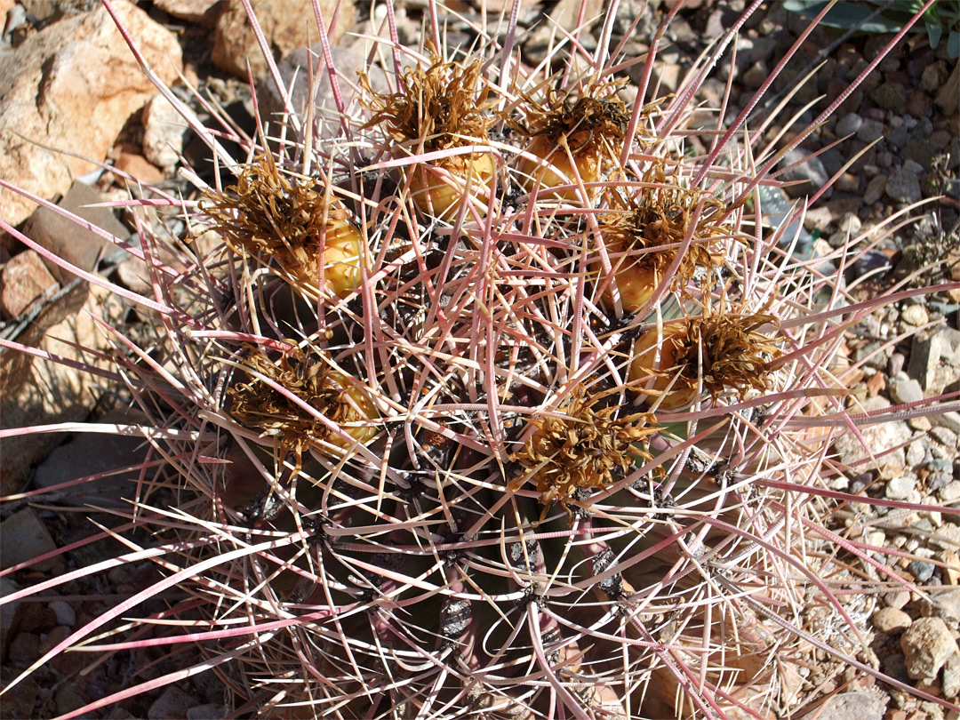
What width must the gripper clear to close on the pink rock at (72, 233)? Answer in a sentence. The span of the pink rock at (72, 233) from edge to edge is 4.1 cm.
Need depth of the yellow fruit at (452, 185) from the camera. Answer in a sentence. The yellow fruit at (452, 185) is at a depth of 36.9 cm.
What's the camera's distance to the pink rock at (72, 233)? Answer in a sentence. Looking through the camera, the pink rock at (72, 233) is about 61.5 cm away.
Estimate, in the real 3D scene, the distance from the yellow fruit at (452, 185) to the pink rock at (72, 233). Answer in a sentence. The vector from the yellow fruit at (452, 185) to the pink rock at (72, 233) has a length of 32.2 cm.
